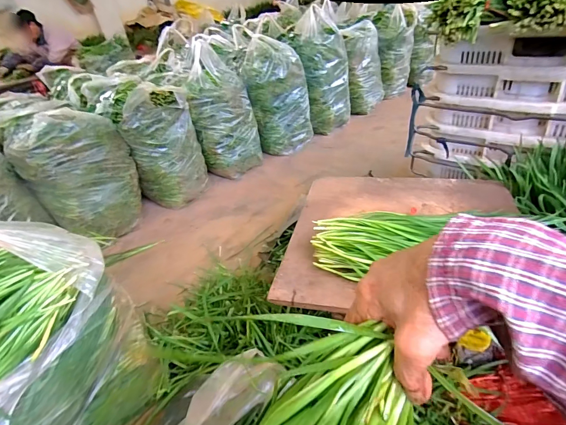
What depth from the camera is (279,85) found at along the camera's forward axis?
5.437 ft

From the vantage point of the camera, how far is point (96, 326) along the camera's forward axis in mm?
539

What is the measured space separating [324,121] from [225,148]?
633 mm

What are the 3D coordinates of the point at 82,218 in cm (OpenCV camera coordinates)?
(-74.7, 2.3, 125.4)

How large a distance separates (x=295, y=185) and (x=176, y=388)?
1.010 metres

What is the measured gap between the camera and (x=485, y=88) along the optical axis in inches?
31.43

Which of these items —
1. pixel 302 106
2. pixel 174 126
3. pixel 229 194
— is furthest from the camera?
pixel 302 106

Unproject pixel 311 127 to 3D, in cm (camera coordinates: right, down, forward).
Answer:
(15.5, -46.2, 183.5)

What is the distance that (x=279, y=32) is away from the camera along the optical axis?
199.4 cm

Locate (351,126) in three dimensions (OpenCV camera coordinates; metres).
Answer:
(0.408, -0.513, 2.008)

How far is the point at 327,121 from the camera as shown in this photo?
1.911m

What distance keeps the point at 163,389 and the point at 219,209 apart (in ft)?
2.851

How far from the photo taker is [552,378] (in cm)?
16.1

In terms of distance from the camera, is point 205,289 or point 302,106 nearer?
point 205,289

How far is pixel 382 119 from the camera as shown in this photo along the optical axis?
200.5cm

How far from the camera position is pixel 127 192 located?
134.4cm

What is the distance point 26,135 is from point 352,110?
166.2cm

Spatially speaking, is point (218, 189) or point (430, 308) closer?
point (430, 308)

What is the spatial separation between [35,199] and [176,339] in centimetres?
85.9

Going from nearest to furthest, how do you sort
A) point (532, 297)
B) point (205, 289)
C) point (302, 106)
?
point (532, 297)
point (205, 289)
point (302, 106)

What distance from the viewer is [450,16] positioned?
662 millimetres

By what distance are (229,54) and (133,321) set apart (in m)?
1.420

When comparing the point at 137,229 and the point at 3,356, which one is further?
the point at 137,229
